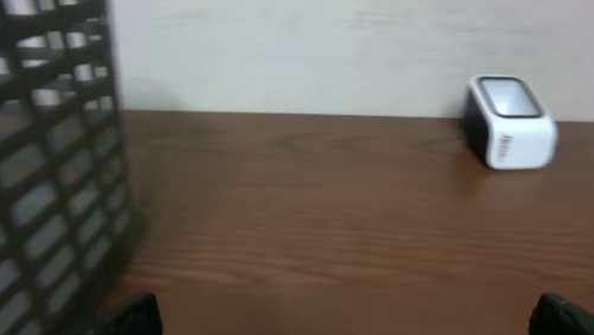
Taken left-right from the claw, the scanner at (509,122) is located 7.7 inches to the right.
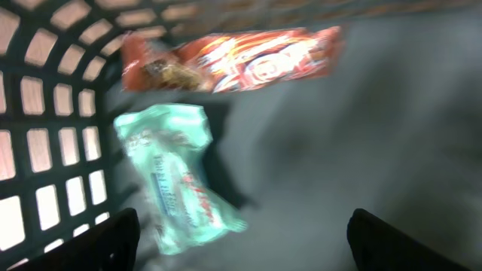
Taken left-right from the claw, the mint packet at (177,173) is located 1.7 inches to the left.
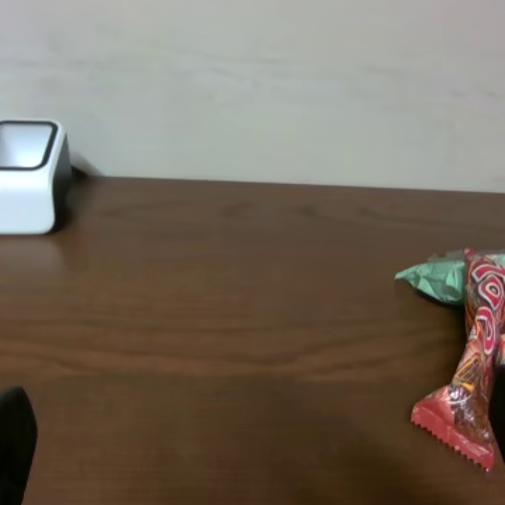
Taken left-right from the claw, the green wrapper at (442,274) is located 6.5 inches to the right.
